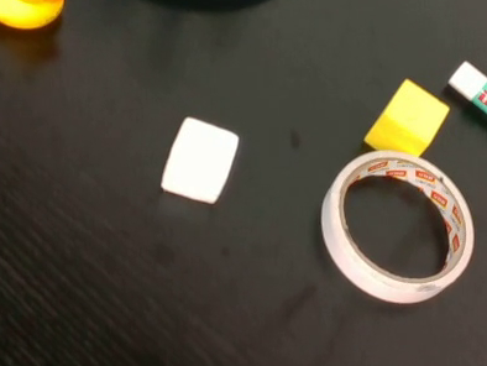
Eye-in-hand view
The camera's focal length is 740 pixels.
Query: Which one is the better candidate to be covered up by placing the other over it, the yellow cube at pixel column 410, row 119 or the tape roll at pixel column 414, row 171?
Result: the yellow cube
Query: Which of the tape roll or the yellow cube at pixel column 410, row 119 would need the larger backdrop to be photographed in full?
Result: the tape roll
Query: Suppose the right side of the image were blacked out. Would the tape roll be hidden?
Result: yes
